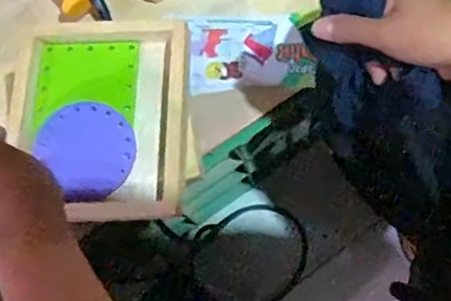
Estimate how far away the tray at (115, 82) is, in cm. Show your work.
Endpoints: (94, 21), (94, 223)
True size ≈ 18.7 cm
Apparent size = 223 − 21 = 202 px
Focal length ≈ 570 px
Depth = focal length × true size ÷ apparent size = 570 × 18.7 ÷ 202 = 52.8 cm
